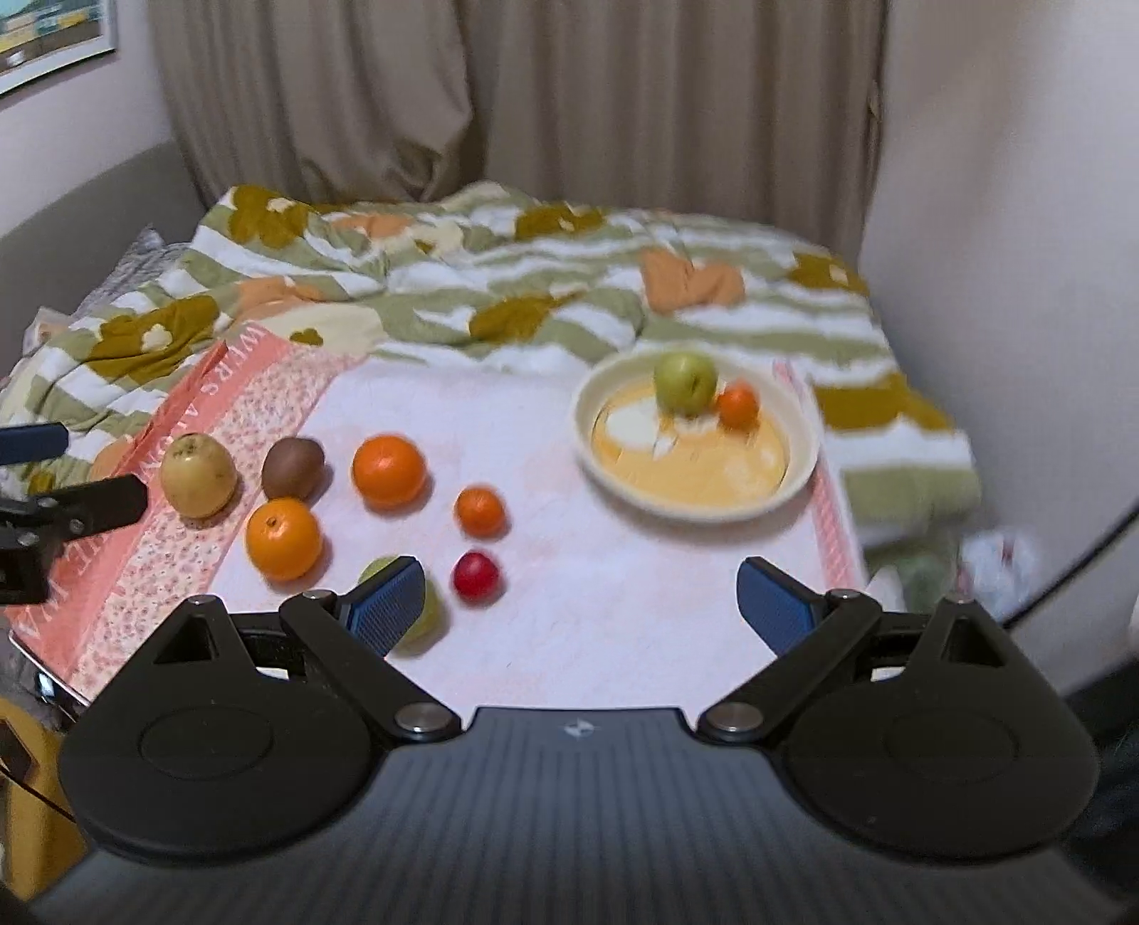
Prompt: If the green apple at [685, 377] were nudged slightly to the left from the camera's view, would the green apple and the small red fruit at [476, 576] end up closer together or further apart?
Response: closer together

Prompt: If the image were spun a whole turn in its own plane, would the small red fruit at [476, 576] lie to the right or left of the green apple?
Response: left

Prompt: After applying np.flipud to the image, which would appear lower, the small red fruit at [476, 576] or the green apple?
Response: the green apple

